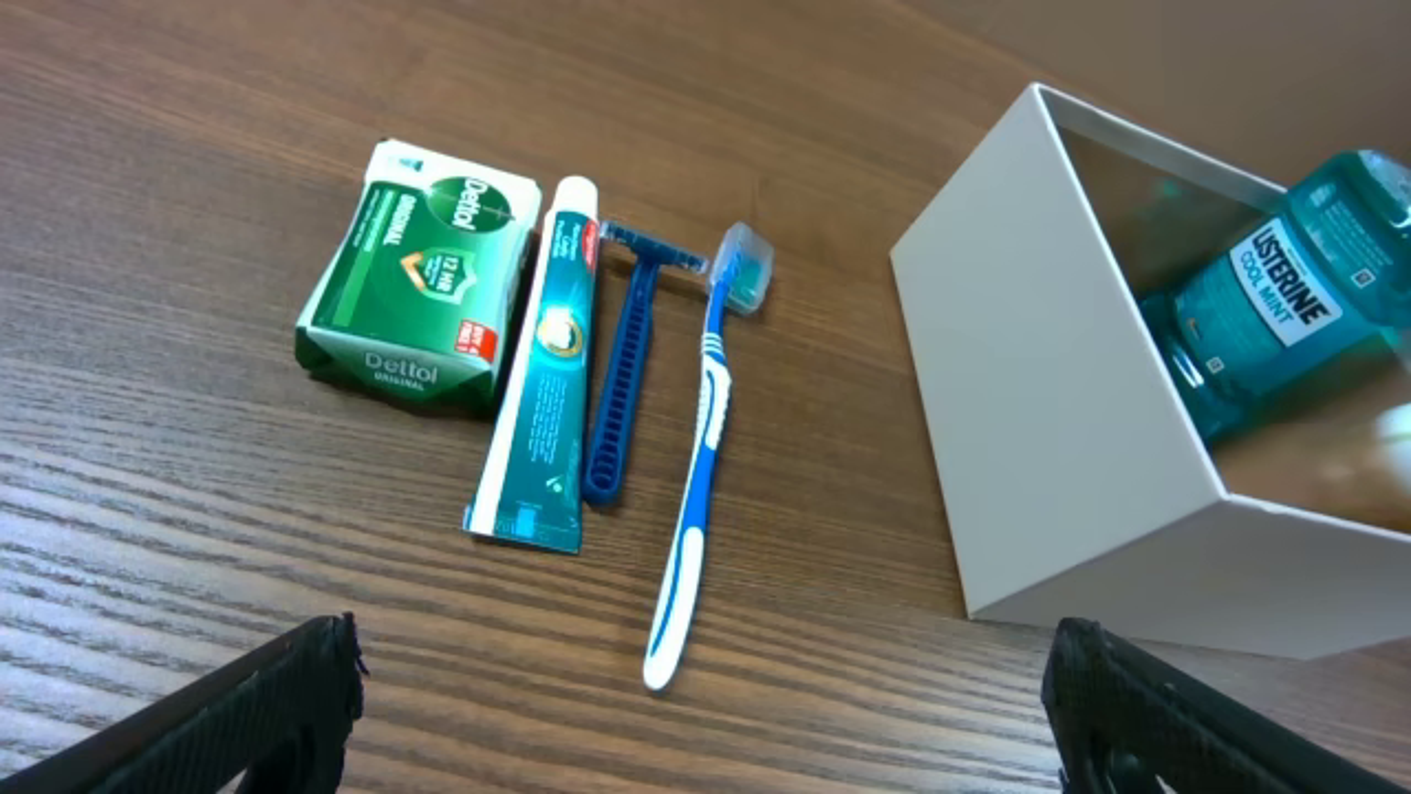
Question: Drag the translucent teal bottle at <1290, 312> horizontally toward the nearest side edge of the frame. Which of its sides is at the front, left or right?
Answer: right

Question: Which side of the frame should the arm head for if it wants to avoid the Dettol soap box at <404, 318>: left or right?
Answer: right

